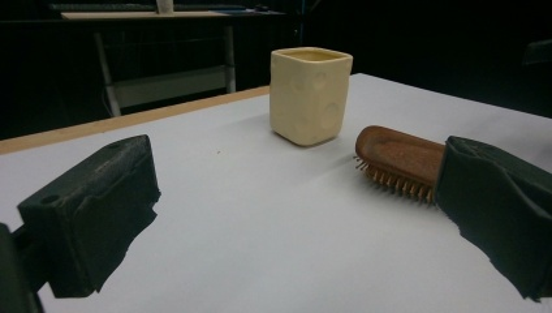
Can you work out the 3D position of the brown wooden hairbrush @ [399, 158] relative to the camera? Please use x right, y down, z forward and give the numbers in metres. (0.115, 0.002, 0.264)
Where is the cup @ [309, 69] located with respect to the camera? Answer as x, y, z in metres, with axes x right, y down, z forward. (0.037, -0.096, 0.314)
